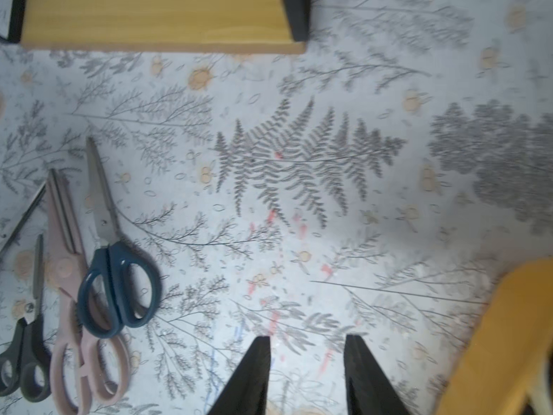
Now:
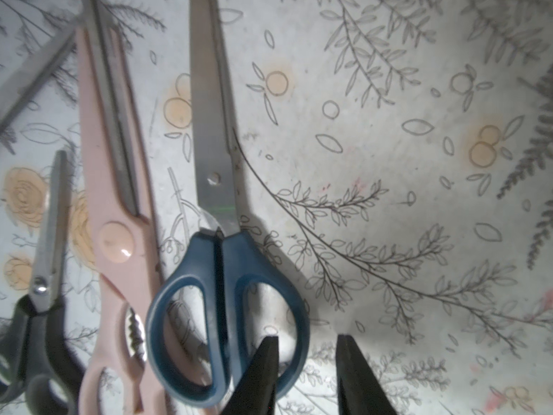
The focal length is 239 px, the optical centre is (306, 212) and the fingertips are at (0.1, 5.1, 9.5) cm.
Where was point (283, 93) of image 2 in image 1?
[129, 180]
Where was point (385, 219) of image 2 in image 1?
[179, 217]
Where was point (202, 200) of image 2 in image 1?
[99, 233]
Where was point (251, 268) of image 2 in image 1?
[123, 256]
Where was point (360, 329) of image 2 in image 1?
[183, 273]
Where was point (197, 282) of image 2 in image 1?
[100, 271]
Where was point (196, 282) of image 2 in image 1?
[99, 272]
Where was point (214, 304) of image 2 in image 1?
[107, 279]
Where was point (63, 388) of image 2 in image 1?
[41, 369]
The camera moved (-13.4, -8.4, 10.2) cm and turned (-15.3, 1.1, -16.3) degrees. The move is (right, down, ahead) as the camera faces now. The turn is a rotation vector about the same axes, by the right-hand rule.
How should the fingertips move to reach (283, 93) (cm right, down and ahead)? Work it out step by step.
Same point in image 1: (129, 180)
Lens distortion: small
Without the rotation = (129, 180) rotated by (15.3, -1.1, 16.3) degrees = (130, 53)
Shift in x = 130 − 283 = -153 px
Pixels from centre = 130 − 306 = -176 px
Depth = (focal length × move right − pixels from centre × move ahead) ÷ shift = (239 × (-13.4) − (-176) × 10.2) ÷ (-153) = (-3202.6 − (-1795.2)) ÷ (-153) = -1407.4 ÷ (-153) = 9.2 cm
Right of the camera ≈ -0.9 cm
Down from the camera ≈ -4.2 cm
Offset = (right, down, depth) − fingertips = (-0.9, -4.2, 9.2) − (0.1, 5.1, 9.5) = (-1.0, -9.3, -0.3) cm
Between the fingers? no
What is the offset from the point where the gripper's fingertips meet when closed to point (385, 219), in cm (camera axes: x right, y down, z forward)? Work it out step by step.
Same point in image 1: (179, 217)
Lens distortion: small
Without the rotation = (179, 217) rotated by (15.3, -1.1, 16.3) degrees = (180, 113)
Shift in x = 180 − 385 = -205 px
Pixels from centre = 180 − 306 = -126 px
Depth = (focal length × move right − pixels from centre × move ahead) ÷ shift = (239 × (-13.4) − (-126) × 10.2) ÷ (-205) = (-3202.6 − (-1285.2)) ÷ (-205) = -1917.4 ÷ (-205) = 9.4 cm
Right of the camera = (x − centre x) × depth ÷ focal length = (385 − 306) × 9.4 ÷ 239 = 3.1 cm
Down from the camera = (y − centre y) × depth ÷ focal length = (219 − 212) × 9.4 ÷ 239 = 0.3 cm
Offset = (right, down, depth) − fingertips = (3.1, 0.3, 9.4) − (0.1, 5.1, 9.5) = (3.0, -4.8, -0.1) cm
Between the fingers? no
